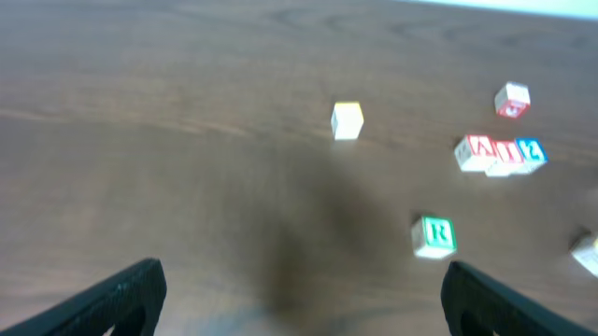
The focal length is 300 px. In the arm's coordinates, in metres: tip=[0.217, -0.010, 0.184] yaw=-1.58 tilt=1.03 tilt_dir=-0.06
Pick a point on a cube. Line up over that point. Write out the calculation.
Cube: at (433, 231)
Going straight down, the gripper lands at: (278, 329)
Offset right in the picture ≈ 0.140 m
Offset up in the picture ≈ 0.082 m
Picture right, in the arm's axes = (cos(yaw), sin(yaw)) = (cos(-1.58), sin(-1.58)) = (-0.009, -1.000)
Picture up, in the arm's axes = (-sin(yaw), cos(yaw)) = (1.000, -0.009)
Move = offset right * picture right + offset up * picture up = 0.140 * (-0.009, -1.000) + 0.082 * (1.000, -0.009) = (0.081, -0.141) m
Goal = tip + move = (0.217, -0.010) + (0.081, -0.141) = (0.298, -0.151) m
Length of the move = sqrt(0.081^2 + (-0.141)^2) = 0.163 m
Lined up already (within 0.02 m)? 0.163 >= 0.02, so no
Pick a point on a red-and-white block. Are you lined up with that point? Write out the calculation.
Red-and-white block: at (509, 162)
Going straight down, the gripper lands at: (278, 329)
Offset right in the picture ≈ 0.252 m
Offset up in the picture ≈ 0.169 m
Picture right, in the arm's axes = (cos(yaw), sin(yaw)) = (cos(-1.58), sin(-1.58)) = (-0.009, -1.000)
Picture up, in the arm's axes = (-sin(yaw), cos(yaw)) = (1.000, -0.009)
Move = offset right * picture right + offset up * picture up = 0.252 * (-0.009, -1.000) + 0.169 * (1.000, -0.009) = (0.167, -0.254) m
Goal = tip + move = (0.217, -0.010) + (0.167, -0.254) = (0.384, -0.264) m
Length of the move = sqrt(0.167^2 + (-0.254)^2) = 0.304 m
Lined up (within 0.02 m)? 0.304 >= 0.02, so no
